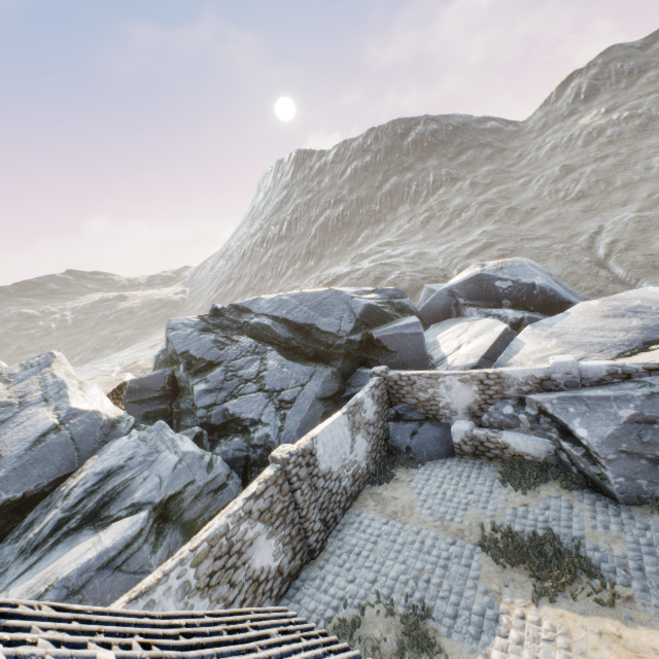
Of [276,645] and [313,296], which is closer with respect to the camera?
[276,645]

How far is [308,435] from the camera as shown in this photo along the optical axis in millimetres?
10180

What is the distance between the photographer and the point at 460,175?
73.3 metres

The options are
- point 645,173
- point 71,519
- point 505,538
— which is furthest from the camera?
point 645,173

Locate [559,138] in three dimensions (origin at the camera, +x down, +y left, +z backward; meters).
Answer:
(-37.90, -45.66, -65.38)

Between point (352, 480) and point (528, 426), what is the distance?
6.04 m

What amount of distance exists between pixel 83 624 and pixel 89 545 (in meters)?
8.31

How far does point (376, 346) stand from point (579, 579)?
10.6 meters

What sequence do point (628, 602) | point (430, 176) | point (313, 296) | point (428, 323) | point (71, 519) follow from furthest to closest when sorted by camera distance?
point (430, 176)
point (428, 323)
point (313, 296)
point (71, 519)
point (628, 602)

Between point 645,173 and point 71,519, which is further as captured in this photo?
point 645,173

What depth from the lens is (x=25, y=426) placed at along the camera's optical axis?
13109 mm

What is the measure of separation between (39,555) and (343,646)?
10258 mm

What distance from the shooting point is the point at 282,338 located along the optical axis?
1720 centimetres

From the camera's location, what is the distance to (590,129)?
61281mm

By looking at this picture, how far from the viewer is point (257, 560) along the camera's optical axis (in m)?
7.98

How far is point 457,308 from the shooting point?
20359 mm

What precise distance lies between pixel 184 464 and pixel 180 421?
7364 mm

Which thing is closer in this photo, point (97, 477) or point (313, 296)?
point (97, 477)

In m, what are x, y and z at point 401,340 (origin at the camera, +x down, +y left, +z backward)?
(0.51, -3.40, -15.63)

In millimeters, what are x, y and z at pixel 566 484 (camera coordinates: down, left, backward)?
(4450, -6815, -9461)

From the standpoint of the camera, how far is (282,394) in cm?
1393

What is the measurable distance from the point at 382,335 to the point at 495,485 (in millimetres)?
7587

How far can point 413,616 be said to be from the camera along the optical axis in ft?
23.3
